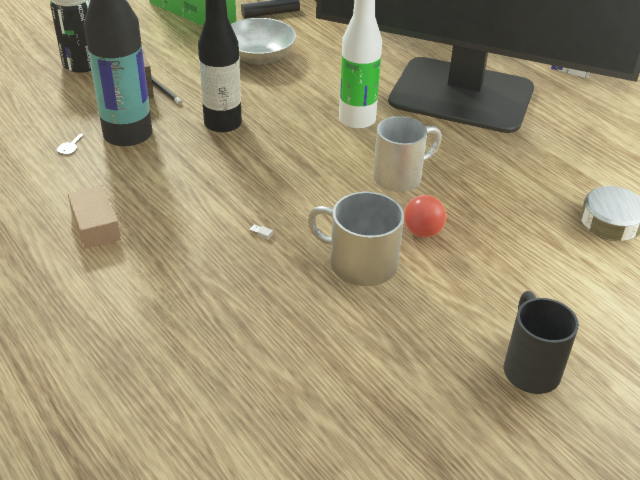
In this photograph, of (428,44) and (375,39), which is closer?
(375,39)

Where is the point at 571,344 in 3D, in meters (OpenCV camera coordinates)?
(0.270, 0.112, 0.908)

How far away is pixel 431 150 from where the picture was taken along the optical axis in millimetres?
1243

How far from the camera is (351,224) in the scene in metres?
1.11

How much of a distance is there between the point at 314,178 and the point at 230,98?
185 mm

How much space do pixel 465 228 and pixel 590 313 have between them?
8.15 inches

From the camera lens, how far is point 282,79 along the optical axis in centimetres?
144.1

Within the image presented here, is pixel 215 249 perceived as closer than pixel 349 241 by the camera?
No

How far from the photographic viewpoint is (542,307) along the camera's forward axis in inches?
37.22

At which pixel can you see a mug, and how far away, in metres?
(535, 354), 0.908 metres

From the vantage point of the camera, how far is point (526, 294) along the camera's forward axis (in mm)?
964

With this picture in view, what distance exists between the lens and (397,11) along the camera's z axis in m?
1.36

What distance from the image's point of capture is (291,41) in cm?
148.4

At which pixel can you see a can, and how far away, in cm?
(612, 213), 113.6 cm

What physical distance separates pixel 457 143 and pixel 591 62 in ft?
0.78

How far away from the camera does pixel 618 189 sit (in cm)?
117.6

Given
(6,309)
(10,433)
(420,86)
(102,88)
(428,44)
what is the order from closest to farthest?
1. (10,433)
2. (6,309)
3. (102,88)
4. (420,86)
5. (428,44)

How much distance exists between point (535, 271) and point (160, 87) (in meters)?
0.69

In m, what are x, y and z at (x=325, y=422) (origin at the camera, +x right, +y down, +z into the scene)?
(0.006, 0.197, 0.911)
